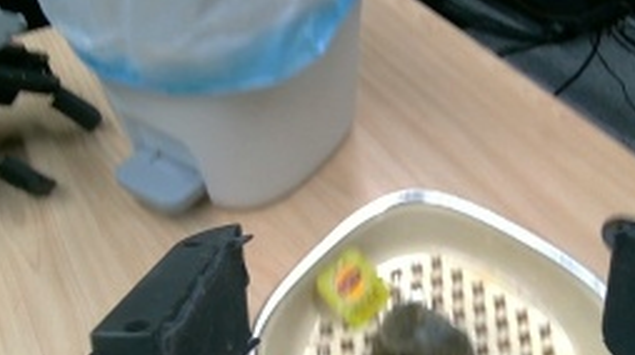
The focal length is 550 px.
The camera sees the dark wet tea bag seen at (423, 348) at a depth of 24.2 centimetres.
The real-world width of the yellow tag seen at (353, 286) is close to 3.0 centimetres.
